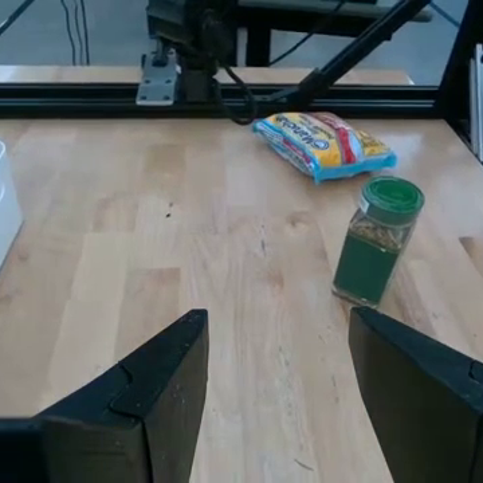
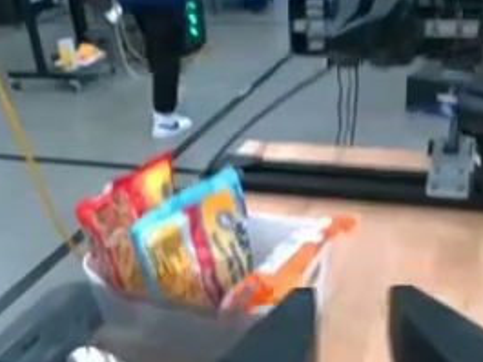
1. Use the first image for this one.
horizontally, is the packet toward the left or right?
right
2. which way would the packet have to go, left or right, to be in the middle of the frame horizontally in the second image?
right
